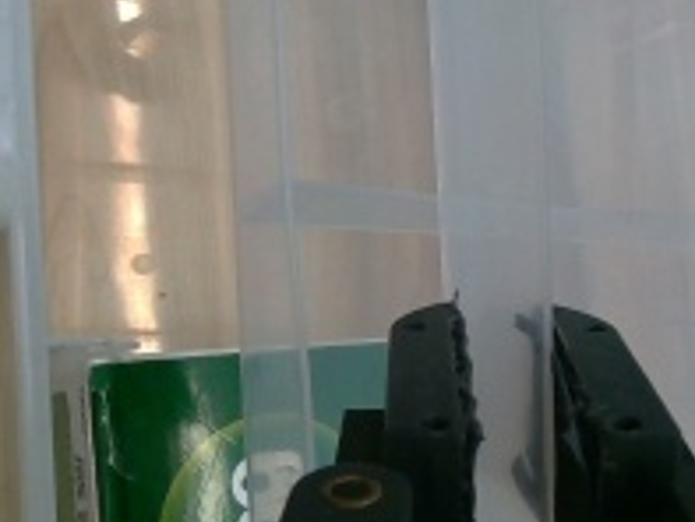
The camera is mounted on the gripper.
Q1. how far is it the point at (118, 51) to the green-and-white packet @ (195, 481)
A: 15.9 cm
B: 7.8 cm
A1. A

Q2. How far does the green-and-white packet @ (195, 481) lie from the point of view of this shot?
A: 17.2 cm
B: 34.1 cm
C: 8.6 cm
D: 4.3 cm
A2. A

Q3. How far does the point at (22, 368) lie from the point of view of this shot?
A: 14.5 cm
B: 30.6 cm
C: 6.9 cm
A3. A

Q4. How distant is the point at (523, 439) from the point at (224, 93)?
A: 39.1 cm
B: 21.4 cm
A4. B

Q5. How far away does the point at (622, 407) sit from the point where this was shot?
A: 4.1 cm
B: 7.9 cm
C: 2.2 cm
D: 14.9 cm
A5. B

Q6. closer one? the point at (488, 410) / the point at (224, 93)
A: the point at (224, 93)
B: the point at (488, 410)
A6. B

